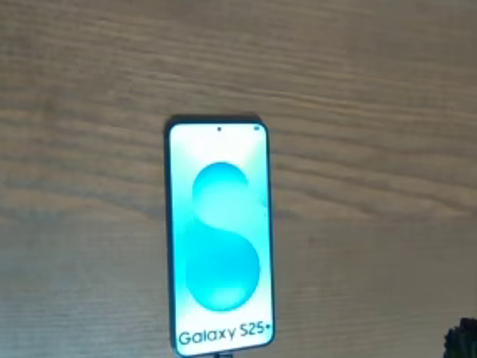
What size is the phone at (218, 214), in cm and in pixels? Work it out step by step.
Actual span: about 16.0 cm
Edges: (215, 116), (223, 350)
Span in the image = sqrt((223 - 215)^2 + (350 - 116)^2) = 234 px
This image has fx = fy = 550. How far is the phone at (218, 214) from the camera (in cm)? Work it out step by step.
Distance from the camera = focal length * actual span / span in the image = 550 * 16.0 / 234 = 37.6 cm
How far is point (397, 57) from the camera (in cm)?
44.3
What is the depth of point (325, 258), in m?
0.41
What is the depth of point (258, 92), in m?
0.40
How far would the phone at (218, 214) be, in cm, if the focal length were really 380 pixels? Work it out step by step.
Distance from the camera = focal length * actual span / span in the image = 380 * 16.0 / 234 = 26.0 cm
